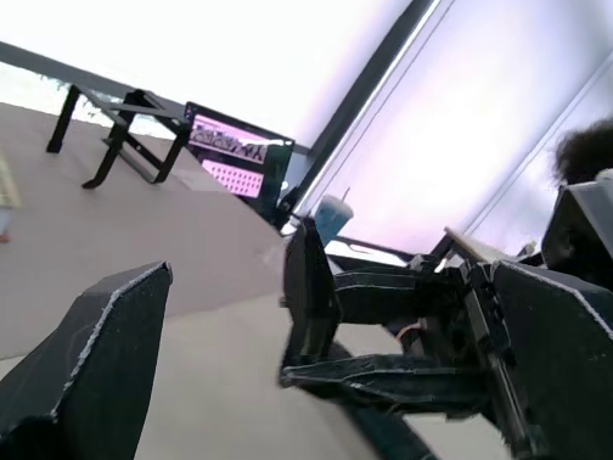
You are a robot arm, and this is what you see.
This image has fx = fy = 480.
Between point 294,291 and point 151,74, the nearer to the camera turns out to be point 294,291.
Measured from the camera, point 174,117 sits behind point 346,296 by 427 millimeters.
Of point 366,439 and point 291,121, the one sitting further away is point 291,121.
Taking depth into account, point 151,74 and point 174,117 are 398 millimeters apart.
